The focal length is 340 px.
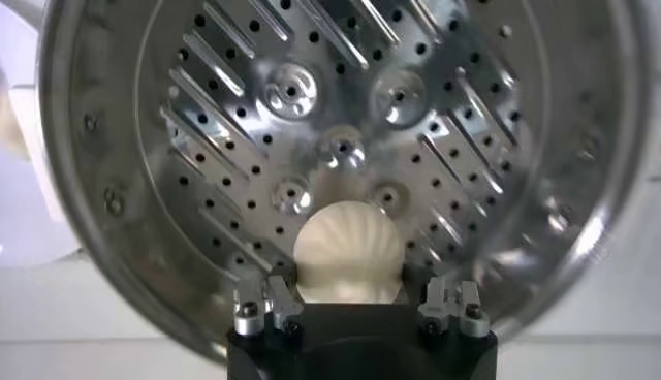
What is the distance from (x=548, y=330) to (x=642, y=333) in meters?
0.13

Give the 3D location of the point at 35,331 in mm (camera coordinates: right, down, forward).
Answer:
(-423, 199, 476)

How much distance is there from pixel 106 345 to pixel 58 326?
6.9 cm

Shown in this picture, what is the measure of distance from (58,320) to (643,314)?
0.80 m

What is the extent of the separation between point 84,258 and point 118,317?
0.10 metres

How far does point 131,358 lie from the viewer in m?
0.47

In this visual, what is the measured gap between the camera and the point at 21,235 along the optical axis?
0.41m

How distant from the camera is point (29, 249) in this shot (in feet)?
1.36

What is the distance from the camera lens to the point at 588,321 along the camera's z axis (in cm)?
46.1

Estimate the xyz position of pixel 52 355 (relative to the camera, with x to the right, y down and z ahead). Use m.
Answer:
(-0.397, 0.231, 0.472)

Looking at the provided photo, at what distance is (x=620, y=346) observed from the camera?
1.572 feet

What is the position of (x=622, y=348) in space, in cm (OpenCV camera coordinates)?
(41.0, 22.3, 47.8)

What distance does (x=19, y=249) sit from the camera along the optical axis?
0.41 metres

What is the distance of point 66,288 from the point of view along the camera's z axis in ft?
1.46

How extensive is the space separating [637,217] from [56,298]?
0.74m

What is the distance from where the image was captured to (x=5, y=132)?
1.160 feet

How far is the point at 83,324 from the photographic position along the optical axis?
1.546 ft

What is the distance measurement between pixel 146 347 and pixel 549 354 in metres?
0.57
